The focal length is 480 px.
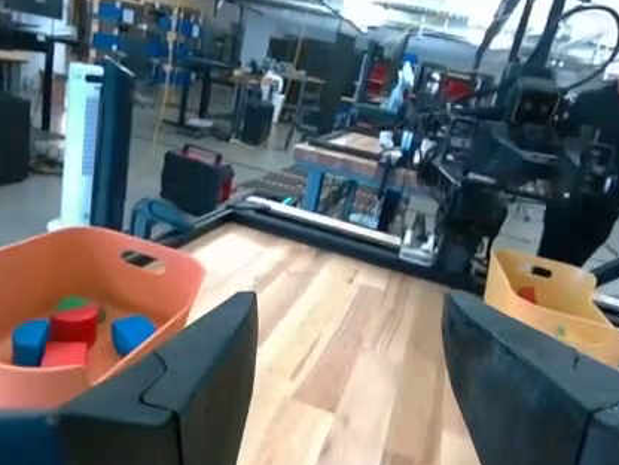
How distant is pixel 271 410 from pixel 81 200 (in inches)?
95.31

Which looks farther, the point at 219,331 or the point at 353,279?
the point at 353,279

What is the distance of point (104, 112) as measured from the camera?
210.5cm

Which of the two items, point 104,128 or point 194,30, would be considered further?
point 194,30

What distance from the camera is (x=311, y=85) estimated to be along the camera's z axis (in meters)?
4.50

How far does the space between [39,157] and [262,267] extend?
356.5cm

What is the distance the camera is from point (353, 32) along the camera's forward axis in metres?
4.24

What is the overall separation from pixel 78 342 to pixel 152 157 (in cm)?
419.4

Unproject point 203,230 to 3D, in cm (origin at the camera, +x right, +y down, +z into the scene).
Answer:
(-15.6, -0.3, 71.2)

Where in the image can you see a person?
(613, 125)

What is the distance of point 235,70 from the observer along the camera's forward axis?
4679 mm

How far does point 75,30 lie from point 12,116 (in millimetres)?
1513

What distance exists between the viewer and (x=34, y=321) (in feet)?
1.23

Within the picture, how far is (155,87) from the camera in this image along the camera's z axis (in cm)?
472.9

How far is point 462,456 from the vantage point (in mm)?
373

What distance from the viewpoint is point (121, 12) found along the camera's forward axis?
4461 mm

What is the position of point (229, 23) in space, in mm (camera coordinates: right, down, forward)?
(-754, -1985, 4567)

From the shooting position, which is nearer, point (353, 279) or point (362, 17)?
point (353, 279)
